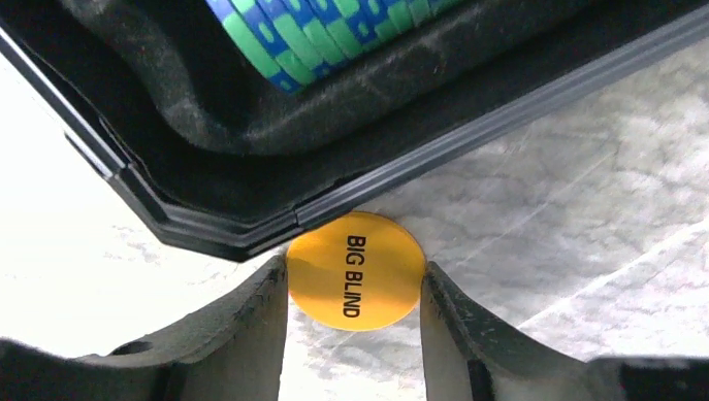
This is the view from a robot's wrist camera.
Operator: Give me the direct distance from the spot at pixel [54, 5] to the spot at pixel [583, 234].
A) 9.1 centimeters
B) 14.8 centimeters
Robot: B) 14.8 centimeters
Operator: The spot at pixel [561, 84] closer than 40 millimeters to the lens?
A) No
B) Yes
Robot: A) No
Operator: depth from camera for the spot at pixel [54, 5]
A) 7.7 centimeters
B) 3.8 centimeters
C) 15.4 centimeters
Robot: A) 7.7 centimeters
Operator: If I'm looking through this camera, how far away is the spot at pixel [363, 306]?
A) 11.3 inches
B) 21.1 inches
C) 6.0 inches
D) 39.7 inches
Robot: C) 6.0 inches
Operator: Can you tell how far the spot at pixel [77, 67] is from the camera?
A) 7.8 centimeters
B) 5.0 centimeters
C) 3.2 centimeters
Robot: A) 7.8 centimeters
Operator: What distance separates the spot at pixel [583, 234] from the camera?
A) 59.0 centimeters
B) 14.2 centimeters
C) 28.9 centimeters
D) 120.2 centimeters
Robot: B) 14.2 centimeters
